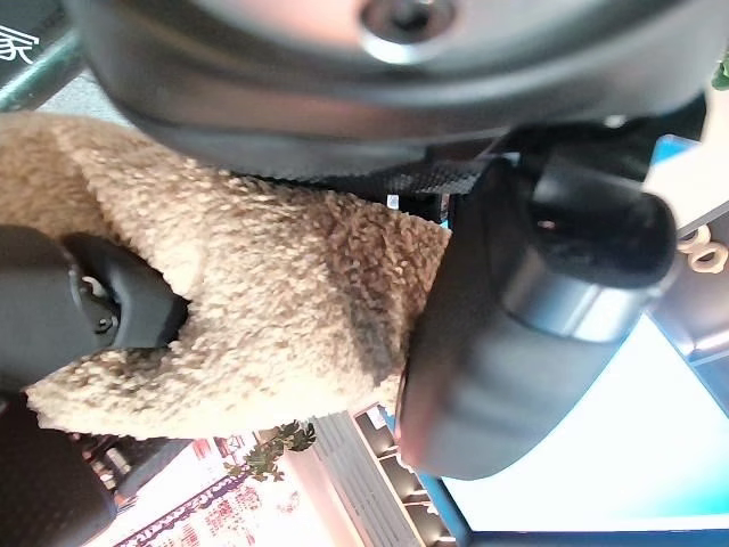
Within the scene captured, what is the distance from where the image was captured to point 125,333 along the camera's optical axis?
0.248 ft

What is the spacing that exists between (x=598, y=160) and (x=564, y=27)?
0.019 metres

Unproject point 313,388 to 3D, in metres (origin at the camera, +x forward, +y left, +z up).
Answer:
(0.085, 0.017, -0.025)

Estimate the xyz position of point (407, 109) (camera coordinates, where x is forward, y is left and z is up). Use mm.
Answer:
(50, -4, 25)

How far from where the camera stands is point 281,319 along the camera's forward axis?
0.266 feet

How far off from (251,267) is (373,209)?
0.109ft

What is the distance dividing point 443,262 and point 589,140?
30 mm

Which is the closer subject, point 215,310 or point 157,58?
point 157,58

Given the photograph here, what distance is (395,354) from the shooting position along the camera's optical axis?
0.088m

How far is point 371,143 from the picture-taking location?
0.056m

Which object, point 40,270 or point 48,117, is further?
point 48,117

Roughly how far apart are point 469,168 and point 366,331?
45mm

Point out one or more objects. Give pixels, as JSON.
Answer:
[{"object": "cloth", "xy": [262, 298]}]

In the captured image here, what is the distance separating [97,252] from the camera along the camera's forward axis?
0.246 feet

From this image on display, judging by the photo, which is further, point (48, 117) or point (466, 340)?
point (48, 117)

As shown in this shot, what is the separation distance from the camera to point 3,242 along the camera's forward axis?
2.50 inches

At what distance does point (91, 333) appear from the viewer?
0.236 feet

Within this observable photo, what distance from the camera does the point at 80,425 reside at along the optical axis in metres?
0.084
